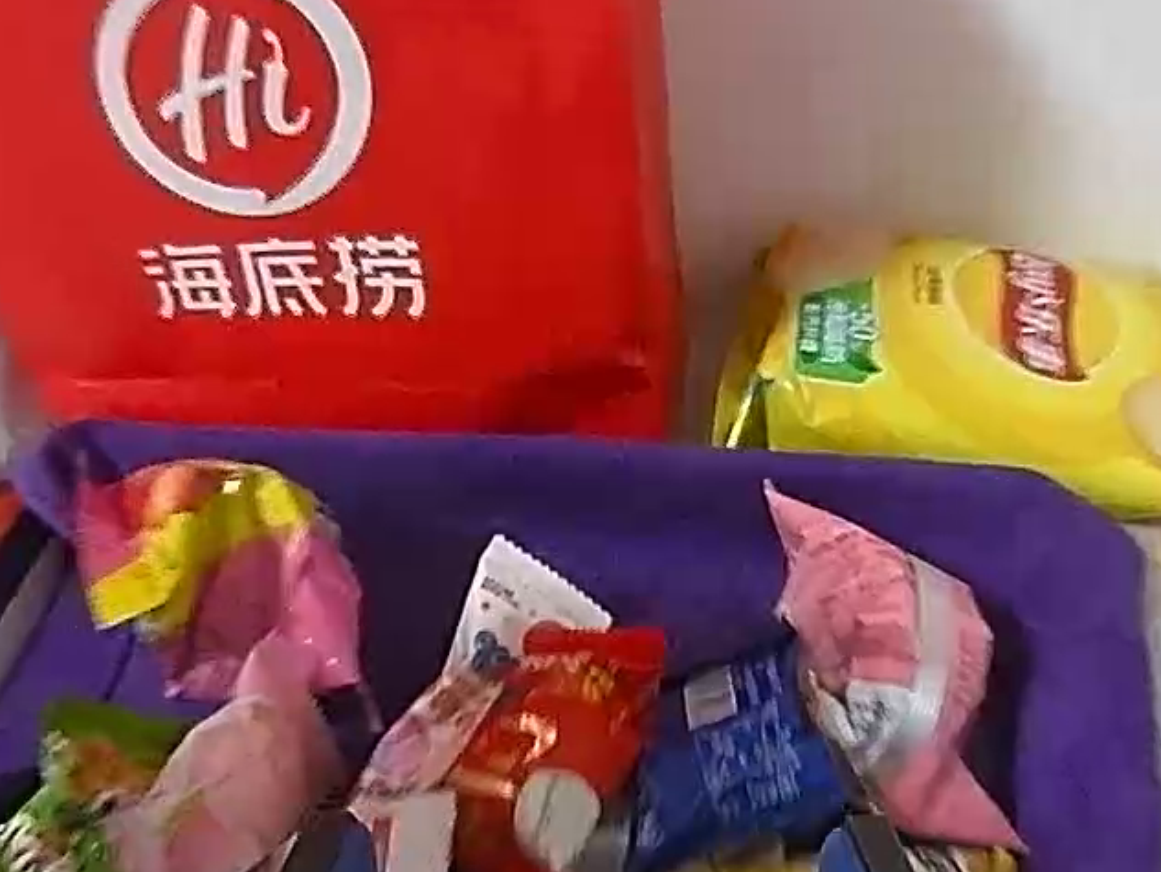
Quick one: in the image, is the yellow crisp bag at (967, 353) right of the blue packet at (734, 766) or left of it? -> right
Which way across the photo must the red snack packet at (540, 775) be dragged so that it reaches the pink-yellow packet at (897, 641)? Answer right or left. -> right
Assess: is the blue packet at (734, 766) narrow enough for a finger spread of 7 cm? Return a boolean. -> True
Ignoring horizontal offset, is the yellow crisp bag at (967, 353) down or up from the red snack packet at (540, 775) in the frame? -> up
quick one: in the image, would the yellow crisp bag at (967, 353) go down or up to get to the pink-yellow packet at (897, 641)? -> down
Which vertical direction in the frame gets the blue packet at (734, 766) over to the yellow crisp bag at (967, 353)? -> up
